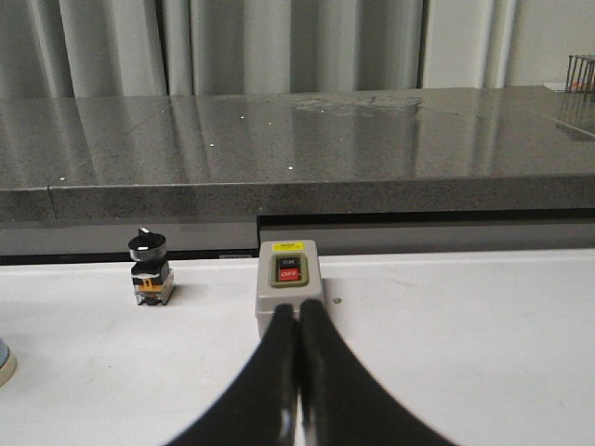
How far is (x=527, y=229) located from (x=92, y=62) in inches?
37.35

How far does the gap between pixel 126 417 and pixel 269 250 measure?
186 millimetres

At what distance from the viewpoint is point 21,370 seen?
0.376m

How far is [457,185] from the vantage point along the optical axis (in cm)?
49.5

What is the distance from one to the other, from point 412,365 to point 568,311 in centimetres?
17.5

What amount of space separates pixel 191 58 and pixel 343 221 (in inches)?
26.24

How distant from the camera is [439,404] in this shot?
13.16 inches

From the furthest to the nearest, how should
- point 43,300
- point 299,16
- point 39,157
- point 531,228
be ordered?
point 299,16 → point 39,157 → point 531,228 → point 43,300

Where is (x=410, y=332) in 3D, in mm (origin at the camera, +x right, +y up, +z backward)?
(103, -107, -408)

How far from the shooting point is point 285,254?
1.435ft

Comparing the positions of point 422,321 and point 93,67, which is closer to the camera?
point 422,321

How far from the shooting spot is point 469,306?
0.442 meters

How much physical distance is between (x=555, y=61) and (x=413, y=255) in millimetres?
803

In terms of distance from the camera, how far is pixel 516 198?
50.1cm

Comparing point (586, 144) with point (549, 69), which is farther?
point (549, 69)

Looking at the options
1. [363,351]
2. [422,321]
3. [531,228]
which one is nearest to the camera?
[363,351]

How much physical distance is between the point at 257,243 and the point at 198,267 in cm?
7.3

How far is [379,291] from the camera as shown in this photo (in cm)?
46.8

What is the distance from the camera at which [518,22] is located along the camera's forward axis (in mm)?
1016

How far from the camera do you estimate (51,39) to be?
3.297 ft

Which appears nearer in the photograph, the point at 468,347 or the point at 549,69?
the point at 468,347

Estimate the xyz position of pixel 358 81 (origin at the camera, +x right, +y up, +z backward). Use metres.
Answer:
(0.147, 0.302, -1.057)

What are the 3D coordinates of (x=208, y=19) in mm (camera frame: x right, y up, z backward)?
(-184, 415, -991)
